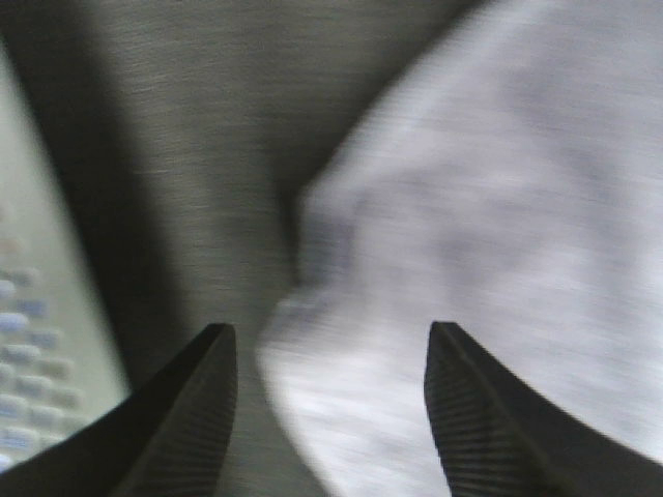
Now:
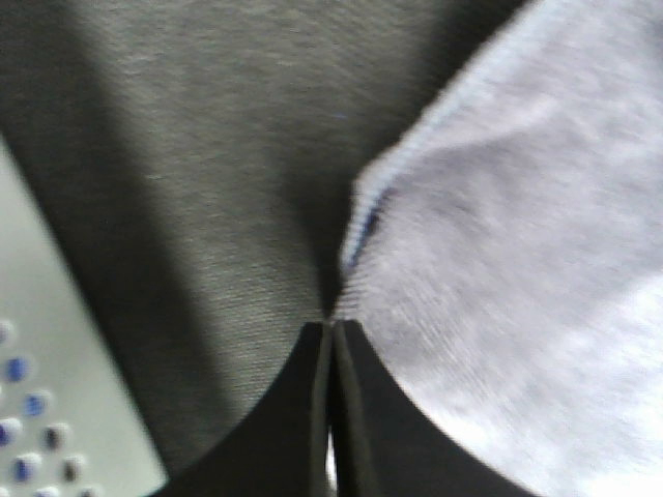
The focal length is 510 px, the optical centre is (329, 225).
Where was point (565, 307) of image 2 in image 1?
[527, 315]
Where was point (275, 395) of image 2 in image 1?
on the gripper
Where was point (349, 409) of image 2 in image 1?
on the gripper
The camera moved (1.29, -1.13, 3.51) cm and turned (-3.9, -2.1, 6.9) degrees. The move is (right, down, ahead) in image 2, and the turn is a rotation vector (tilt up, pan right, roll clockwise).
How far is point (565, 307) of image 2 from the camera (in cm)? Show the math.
Same point in image 1: (527, 315)
Lens distortion: small
Without the rotation = (527, 315) rotated by (3.9, 2.1, -6.9) degrees = (555, 255)
Shift in y = 255 - 307 = -52 px
Pixels from centre = 255 - 225 = 30 px
Depth = (focal length * move down - pixels from centre * move ahead) / shift = (510 * (-1.13) - 30 * 3.51) / (-52) = (-576.3 - 105.3) / (-52) = -681.6 / (-52) = 13.1 cm
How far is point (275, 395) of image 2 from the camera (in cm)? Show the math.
Same point in image 1: it moves with the camera, so can't triangulate
Depth by eye: about 8.5 cm
